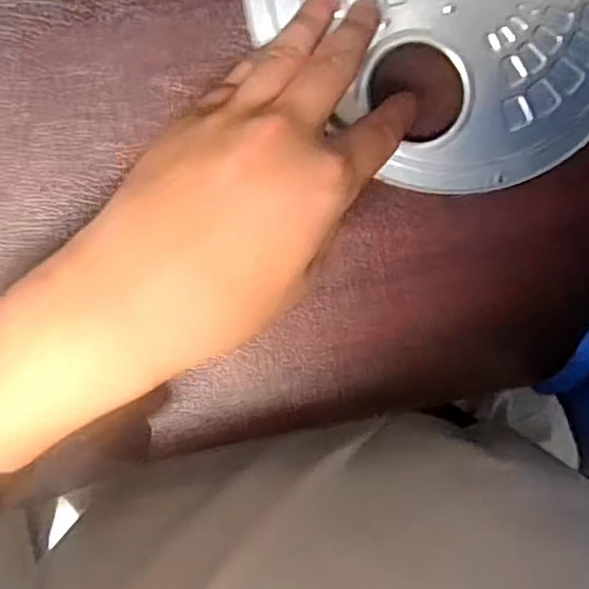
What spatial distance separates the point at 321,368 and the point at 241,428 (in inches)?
1.80

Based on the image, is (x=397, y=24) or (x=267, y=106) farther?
(x=397, y=24)

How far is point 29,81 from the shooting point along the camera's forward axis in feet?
0.95

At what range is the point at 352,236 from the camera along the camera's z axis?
0.31 m

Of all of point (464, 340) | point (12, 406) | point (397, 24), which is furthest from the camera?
point (464, 340)

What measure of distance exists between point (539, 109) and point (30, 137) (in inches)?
8.76

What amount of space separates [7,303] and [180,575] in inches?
5.10

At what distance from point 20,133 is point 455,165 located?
0.19 metres

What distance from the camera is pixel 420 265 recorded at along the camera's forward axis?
31.2 cm

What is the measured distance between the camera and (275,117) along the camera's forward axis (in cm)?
23.1

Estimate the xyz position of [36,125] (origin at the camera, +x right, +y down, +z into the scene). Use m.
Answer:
(-0.109, -0.072, 0.291)

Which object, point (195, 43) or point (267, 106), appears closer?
point (267, 106)

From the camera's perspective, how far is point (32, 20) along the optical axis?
285mm

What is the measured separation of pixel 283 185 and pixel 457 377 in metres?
0.15

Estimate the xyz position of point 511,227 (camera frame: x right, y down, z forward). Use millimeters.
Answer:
(103, -32, 314)

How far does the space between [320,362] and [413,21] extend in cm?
15.6

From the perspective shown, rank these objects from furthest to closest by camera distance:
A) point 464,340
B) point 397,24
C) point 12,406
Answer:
point 464,340 → point 397,24 → point 12,406

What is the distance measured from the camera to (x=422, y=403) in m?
0.32

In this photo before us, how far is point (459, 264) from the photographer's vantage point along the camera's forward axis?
1.030 ft

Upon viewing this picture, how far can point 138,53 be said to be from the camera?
290mm

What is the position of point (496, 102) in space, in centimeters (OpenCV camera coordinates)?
(9.0, -8.6, 29.5)

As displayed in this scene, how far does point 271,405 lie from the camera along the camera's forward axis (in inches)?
12.37

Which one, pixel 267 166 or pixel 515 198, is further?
pixel 515 198
